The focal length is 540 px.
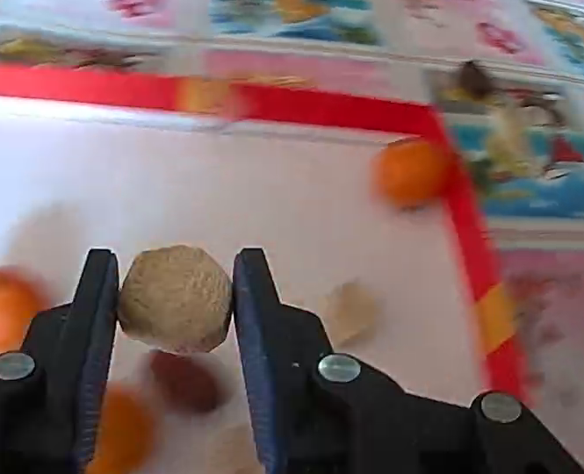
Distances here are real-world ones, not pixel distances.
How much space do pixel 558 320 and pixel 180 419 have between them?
17.6cm

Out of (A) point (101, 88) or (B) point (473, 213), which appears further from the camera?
(A) point (101, 88)

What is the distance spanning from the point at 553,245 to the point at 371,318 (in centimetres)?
12.6

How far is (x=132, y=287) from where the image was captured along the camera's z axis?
0.111 m

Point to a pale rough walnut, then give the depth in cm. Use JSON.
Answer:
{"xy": [176, 299], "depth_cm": 11.0}

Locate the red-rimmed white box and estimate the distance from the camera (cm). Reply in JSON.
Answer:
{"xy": [479, 250], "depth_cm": 22.6}

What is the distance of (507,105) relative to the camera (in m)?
0.336

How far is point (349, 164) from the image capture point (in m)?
0.277

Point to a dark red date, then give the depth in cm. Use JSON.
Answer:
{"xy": [184, 383], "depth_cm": 17.4}

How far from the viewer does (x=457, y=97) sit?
1.096ft

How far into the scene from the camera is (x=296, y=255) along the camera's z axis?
235mm

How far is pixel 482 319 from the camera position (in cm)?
21.5

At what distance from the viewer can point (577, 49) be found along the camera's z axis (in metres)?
0.408

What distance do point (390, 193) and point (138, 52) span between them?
0.186 meters

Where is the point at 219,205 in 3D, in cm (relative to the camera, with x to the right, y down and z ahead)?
(-3.3, -1.4, 24.5)

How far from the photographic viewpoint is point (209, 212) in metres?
0.241

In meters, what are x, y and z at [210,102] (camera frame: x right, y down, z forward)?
(-0.040, -0.067, 0.261)

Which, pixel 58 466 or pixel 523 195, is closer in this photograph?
pixel 58 466

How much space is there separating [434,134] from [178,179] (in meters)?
0.132

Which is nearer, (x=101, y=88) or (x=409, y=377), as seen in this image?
(x=409, y=377)
